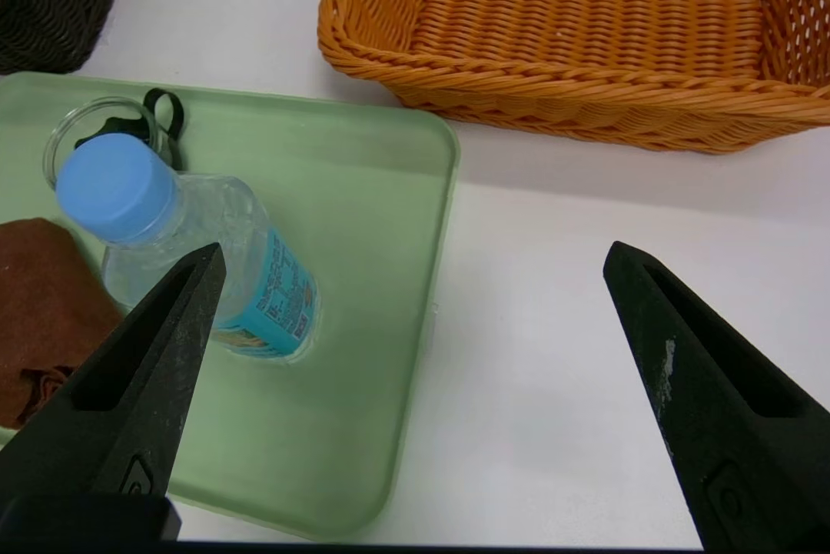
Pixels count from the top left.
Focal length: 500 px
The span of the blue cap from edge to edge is 3.5 cm.
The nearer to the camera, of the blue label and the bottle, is the bottle.
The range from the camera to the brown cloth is 27.8 cm.
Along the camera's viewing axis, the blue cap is 14.8 cm out.
